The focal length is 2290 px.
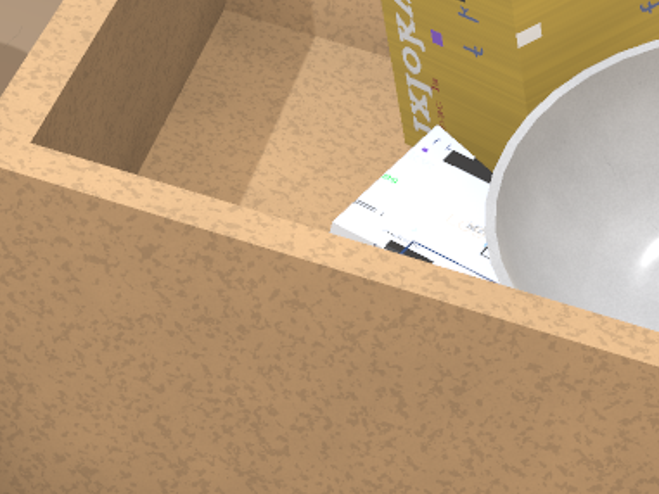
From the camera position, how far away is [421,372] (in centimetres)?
57.1

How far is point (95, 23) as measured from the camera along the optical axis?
2.042ft

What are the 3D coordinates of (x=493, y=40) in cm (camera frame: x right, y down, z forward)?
(4.8, -6.0, 66.7)

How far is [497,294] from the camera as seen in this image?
56.3 cm

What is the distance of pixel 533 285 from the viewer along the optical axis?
634mm

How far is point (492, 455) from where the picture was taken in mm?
581

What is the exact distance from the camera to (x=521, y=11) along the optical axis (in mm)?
654

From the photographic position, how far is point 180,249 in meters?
0.565

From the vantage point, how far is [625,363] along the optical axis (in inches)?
21.86

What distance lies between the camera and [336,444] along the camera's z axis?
23.24 inches
